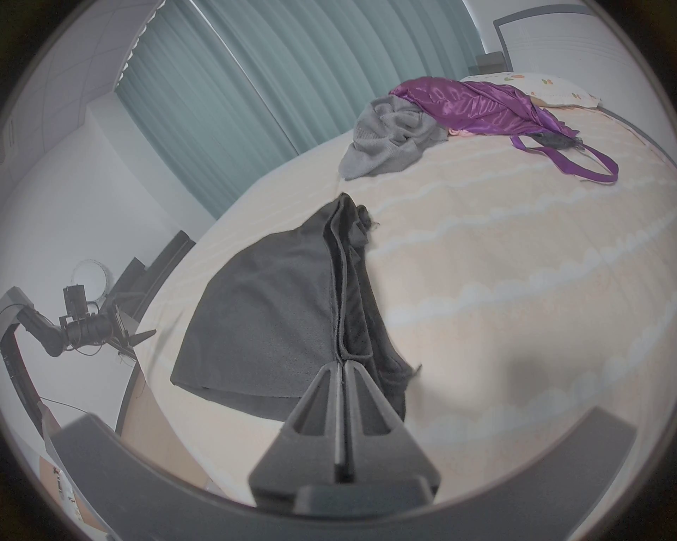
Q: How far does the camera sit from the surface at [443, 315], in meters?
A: 0.11 metres
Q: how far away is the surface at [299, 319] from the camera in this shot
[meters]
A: 0.15 metres
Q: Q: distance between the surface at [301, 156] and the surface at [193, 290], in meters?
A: 1.14 metres
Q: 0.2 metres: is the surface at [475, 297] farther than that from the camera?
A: No
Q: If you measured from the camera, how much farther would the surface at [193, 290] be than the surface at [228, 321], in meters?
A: 0.20 metres
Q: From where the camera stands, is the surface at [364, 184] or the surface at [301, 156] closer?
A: The surface at [364, 184]
